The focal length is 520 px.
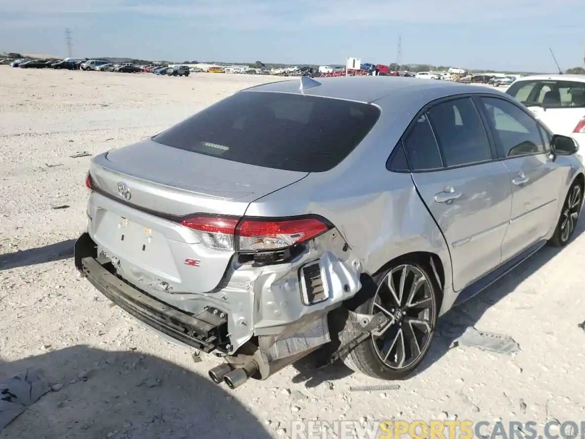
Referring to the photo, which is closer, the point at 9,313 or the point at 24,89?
the point at 9,313

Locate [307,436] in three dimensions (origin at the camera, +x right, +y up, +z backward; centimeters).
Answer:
(8, -114, -271)

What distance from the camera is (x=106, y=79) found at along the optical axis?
43095mm

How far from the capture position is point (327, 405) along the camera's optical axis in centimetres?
294

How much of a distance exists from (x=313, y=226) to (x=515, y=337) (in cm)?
214

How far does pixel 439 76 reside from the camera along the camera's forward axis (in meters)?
62.3

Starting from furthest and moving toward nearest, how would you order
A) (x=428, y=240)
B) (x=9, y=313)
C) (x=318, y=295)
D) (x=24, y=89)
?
(x=24, y=89) > (x=9, y=313) > (x=428, y=240) > (x=318, y=295)

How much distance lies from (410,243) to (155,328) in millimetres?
1477

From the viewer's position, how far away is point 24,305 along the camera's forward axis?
3863 mm

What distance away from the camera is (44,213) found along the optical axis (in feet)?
19.4

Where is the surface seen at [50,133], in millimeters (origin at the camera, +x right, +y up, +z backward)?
(-5361, 1903, -11515)

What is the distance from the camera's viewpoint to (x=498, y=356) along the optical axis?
345cm

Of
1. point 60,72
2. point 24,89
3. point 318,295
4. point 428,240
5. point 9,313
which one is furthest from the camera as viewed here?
point 60,72

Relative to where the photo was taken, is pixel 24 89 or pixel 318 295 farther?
pixel 24 89

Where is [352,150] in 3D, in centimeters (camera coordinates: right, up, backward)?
(33, 38, -285)

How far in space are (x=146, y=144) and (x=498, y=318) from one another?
2.89 meters

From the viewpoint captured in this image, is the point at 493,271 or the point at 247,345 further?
the point at 493,271

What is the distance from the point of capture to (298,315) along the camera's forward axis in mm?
2394

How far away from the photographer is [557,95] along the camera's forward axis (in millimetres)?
7729

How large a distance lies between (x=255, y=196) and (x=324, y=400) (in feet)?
4.43

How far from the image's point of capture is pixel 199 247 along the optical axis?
242 cm

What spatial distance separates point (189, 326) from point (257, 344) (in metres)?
0.34

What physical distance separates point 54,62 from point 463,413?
77927 millimetres
